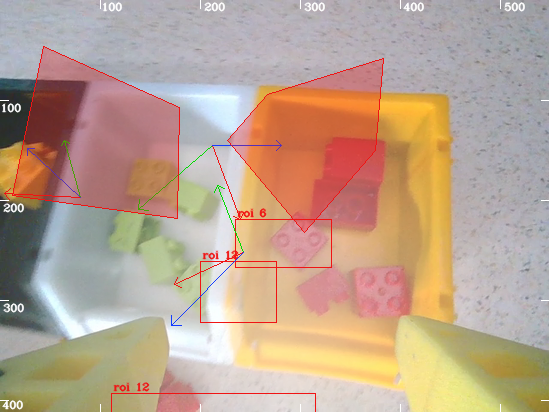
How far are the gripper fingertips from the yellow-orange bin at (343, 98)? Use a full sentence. The yellow-orange bin at (343, 98) sits 16.1 cm from the gripper's fingertips.
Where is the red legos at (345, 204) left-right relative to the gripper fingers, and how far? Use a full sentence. The side-to-side move that centers the gripper on the red legos at (345, 204) is 4.9 cm right.
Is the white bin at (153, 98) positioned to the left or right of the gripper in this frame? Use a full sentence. Relative to the gripper, the white bin at (153, 98) is on the left.
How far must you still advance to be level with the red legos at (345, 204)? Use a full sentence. The approach depth from the fingertips to the red legos at (345, 204) is about 15.6 cm.
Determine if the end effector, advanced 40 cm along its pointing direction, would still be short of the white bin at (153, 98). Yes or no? No
